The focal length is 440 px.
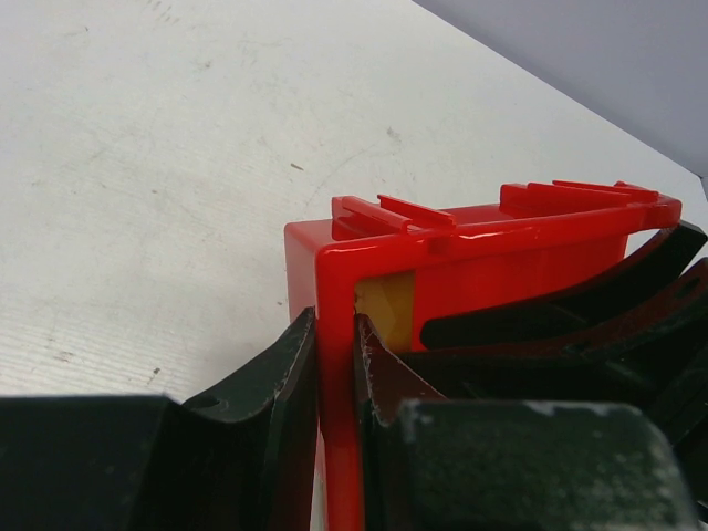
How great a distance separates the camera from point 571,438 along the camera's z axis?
0.031m

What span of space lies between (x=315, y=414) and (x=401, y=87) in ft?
1.515

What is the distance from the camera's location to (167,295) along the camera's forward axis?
0.300 metres

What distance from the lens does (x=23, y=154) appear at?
0.294m

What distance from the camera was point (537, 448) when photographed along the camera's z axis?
0.031 meters

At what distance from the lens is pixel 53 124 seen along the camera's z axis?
0.311 metres

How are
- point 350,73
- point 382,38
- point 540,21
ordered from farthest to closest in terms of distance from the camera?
point 540,21 → point 382,38 → point 350,73

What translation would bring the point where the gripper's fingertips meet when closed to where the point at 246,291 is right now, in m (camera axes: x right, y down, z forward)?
(-0.074, -0.001, 0.176)

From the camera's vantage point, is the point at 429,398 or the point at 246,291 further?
the point at 246,291

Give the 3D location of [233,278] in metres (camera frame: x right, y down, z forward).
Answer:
(-0.088, 0.006, 0.325)

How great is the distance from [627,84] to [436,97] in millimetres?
368

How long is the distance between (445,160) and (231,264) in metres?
0.278

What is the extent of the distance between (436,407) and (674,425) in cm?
12.0

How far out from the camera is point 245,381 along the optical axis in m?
0.085

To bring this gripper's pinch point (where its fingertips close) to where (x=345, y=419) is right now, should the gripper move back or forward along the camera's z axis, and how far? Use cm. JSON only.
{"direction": "back", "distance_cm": 2.2}

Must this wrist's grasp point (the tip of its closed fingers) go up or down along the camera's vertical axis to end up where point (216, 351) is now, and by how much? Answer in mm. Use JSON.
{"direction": "down", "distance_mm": 39}

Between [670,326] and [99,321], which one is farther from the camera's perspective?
[99,321]

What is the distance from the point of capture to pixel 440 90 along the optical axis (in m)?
0.537

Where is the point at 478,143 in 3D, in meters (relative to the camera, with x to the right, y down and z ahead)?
(0.154, -0.155, 0.528)

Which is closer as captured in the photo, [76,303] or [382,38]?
[76,303]

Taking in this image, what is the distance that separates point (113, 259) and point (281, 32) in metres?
0.303

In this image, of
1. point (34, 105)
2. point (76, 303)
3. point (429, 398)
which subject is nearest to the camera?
point (429, 398)

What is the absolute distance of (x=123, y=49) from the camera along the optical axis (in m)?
0.362

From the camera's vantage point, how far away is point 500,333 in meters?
0.196

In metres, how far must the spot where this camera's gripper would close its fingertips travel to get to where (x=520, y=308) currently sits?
0.089

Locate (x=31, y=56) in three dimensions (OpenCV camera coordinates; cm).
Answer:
(-24.1, -16.1, 32.4)

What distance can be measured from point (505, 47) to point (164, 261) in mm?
592
